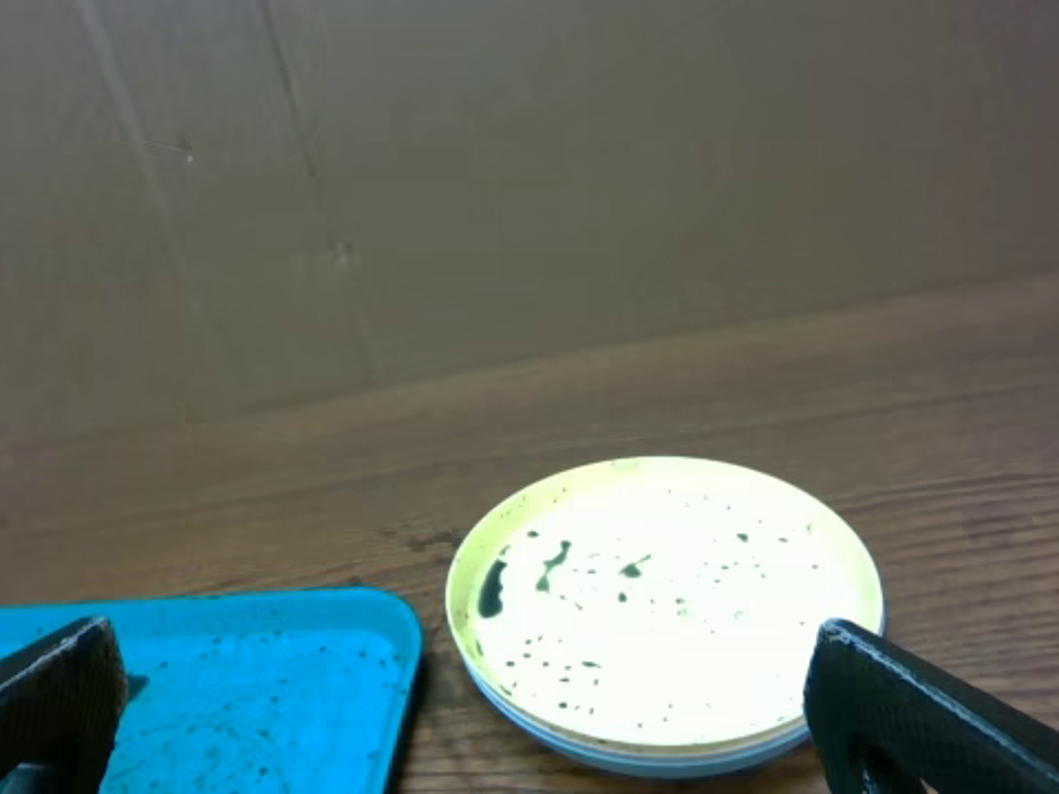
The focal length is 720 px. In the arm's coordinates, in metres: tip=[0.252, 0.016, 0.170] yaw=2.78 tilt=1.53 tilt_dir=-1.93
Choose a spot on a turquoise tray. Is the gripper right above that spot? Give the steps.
Turquoise tray: at (270, 706)
Going straight down, the gripper lands: below the image
Gap right in the image: about -0.133 m
Gap up in the image: about 0.161 m
Image right, in the arm's axes = (cos(yaw), sin(yaw)) = (cos(2.78), sin(2.78)) = (-0.935, 0.354)
Image up, in the arm's axes = (-sin(yaw), cos(yaw)) = (-0.354, -0.935)
Move = gap right * image right + gap up * image up = -0.133 * (-0.935, 0.354) + 0.161 * (-0.354, -0.935) = (0.067, -0.198) m
Goal = tip + move = (0.252, 0.016) + (0.067, -0.198) = (0.319, -0.182) m
Length of the move = sqrt(0.067^2 + (-0.198)^2) = 0.209 m
Lined up (within 0.02 m)? 0.209 >= 0.02, so no
